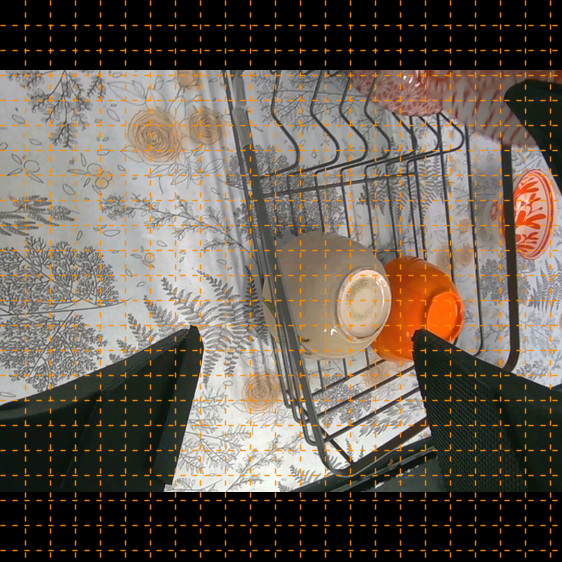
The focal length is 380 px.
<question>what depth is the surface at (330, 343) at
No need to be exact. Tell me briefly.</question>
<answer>The surface at (330, 343) sits about 0.29 m away.</answer>
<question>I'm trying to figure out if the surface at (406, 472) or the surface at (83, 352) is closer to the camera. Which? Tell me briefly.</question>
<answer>The surface at (83, 352) is closest.</answer>
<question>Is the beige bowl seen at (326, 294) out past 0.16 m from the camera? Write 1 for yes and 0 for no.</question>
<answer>1</answer>
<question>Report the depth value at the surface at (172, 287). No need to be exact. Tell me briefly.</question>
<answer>Roughly 0.31 m.</answer>
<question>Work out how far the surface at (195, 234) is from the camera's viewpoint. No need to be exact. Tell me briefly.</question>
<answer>Roughly 0.32 m from the viewpoint.</answer>
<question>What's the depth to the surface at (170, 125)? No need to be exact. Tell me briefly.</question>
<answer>It's about 0.30 m away.</answer>
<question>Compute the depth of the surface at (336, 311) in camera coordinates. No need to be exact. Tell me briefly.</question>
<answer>That's 0.28 m.</answer>
